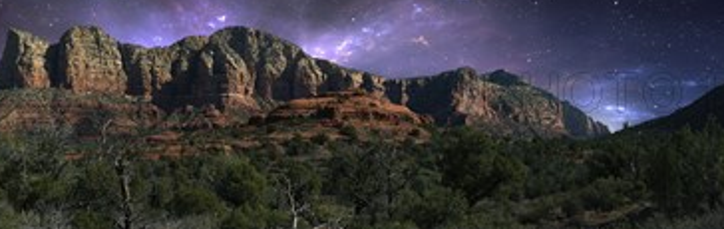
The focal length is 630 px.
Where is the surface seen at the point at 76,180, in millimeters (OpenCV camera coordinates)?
(-12469, 2900, 26251)

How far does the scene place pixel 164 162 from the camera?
54.8 meters

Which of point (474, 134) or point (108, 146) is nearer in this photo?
point (108, 146)

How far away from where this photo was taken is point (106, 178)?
2287 centimetres

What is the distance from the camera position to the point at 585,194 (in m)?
29.7

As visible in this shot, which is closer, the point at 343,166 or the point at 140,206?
the point at 140,206

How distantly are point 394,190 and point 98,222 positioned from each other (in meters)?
16.3

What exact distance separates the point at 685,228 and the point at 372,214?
37.4 ft

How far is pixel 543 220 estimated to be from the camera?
26415 millimetres

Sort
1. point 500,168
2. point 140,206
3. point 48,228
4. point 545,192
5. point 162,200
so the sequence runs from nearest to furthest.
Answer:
1. point 48,228
2. point 140,206
3. point 162,200
4. point 500,168
5. point 545,192

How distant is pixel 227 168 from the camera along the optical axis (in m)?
32.0

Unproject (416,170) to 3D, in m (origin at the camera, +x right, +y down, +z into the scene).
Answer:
(3.60, 3.79, 43.81)

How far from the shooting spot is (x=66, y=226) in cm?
1579

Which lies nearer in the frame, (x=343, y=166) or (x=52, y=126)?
(x=52, y=126)

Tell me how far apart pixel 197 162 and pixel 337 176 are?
1827 cm

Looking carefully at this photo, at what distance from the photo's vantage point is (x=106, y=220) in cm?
1655

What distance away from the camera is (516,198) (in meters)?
34.0

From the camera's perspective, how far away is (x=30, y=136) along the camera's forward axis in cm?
3864

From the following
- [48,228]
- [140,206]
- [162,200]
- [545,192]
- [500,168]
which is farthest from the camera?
[545,192]

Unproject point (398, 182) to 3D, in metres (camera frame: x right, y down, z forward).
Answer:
(1.78, 3.43, 32.57)

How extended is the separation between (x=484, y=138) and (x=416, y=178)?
7764 mm

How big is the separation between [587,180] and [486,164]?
13.0m

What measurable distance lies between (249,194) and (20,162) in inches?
470
